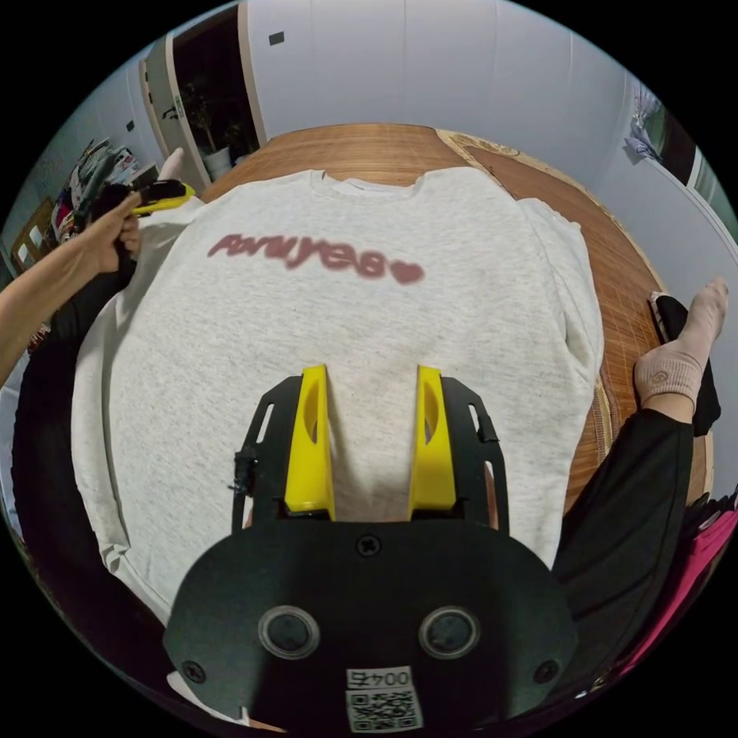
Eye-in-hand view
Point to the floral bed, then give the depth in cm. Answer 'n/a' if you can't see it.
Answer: n/a
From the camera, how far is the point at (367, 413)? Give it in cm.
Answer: It's 16.5 cm away.
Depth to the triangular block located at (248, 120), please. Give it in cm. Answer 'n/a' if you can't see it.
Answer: n/a
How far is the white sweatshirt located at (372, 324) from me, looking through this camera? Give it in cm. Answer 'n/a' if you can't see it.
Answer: The camera is 19.4 cm from the white sweatshirt located at (372, 324).
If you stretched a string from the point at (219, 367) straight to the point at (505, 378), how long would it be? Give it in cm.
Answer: Just about 26.0 cm.
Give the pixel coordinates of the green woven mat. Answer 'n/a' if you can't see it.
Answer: n/a
